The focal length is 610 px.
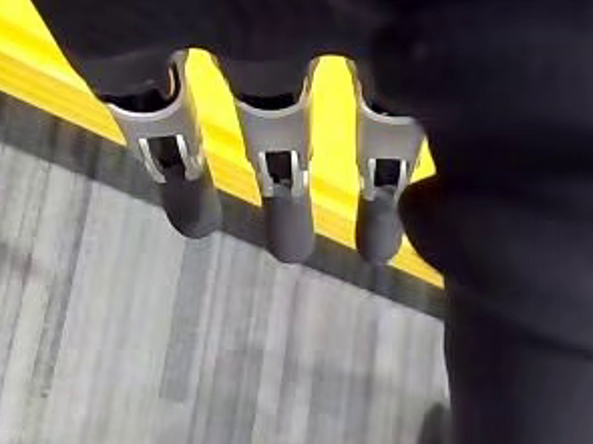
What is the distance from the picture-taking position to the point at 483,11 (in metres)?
0.059

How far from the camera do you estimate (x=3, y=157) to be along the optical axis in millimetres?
564

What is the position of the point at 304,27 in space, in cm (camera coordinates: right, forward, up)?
(0.2, 8.7, 2.5)

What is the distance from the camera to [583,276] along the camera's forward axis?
58mm

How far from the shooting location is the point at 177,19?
0.095 metres

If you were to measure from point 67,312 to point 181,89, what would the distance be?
45.8cm

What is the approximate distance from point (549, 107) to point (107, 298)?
554mm

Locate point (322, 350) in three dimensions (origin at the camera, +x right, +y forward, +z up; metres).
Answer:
(0.026, 0.662, -0.142)

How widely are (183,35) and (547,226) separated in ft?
0.203

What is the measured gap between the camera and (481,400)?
7.3cm

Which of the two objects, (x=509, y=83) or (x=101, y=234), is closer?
(x=509, y=83)

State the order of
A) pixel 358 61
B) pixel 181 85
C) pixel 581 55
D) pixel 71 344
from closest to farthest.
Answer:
pixel 581 55, pixel 358 61, pixel 181 85, pixel 71 344

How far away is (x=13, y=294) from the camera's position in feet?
1.769

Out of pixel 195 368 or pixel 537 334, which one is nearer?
pixel 537 334

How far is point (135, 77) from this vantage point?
0.122 metres

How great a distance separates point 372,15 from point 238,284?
1.882 feet

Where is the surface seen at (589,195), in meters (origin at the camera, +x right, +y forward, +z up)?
(0.029, 0.057, 0.003)

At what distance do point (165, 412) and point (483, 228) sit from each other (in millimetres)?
555

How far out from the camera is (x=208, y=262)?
0.626 metres

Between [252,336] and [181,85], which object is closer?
[181,85]

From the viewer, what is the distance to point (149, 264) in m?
0.598

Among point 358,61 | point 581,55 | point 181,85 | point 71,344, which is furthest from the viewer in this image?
point 71,344

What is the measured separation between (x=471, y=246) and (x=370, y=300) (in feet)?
2.139
